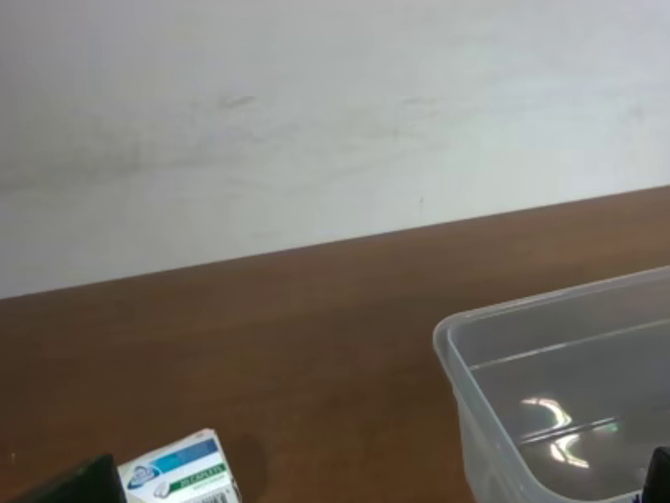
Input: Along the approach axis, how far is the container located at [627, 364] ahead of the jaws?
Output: 19.5 cm
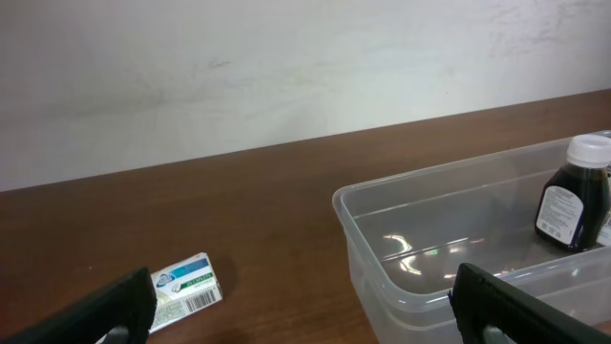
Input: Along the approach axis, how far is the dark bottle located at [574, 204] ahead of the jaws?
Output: 17.4 cm
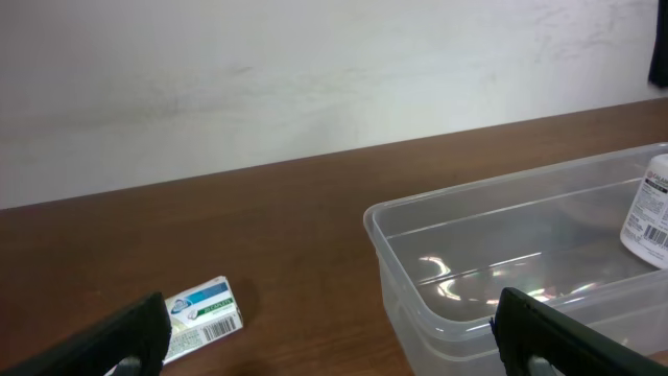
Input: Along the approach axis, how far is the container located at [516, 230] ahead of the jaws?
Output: 20.3 cm
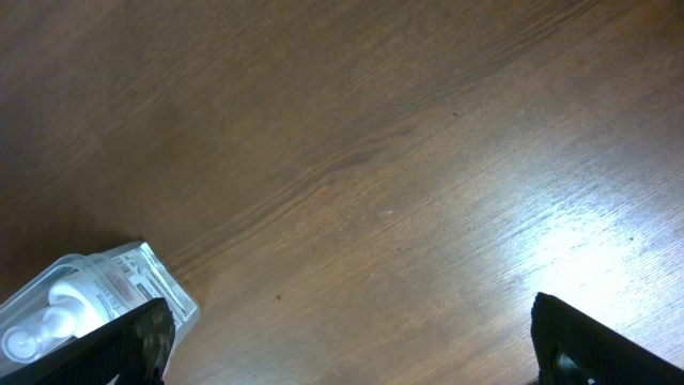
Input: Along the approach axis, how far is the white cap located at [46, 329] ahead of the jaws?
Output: 13.0 cm
